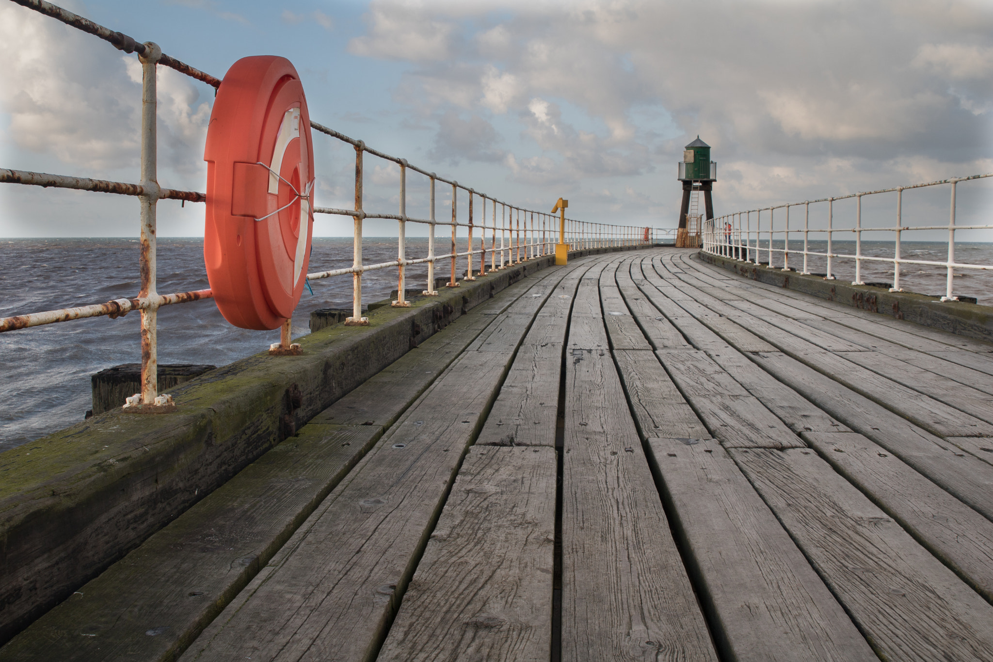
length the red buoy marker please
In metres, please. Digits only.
0.81
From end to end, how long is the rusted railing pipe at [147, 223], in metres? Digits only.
0.98
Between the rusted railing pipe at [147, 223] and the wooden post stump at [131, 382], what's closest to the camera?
rusted railing pipe
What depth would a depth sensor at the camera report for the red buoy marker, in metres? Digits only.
2.60
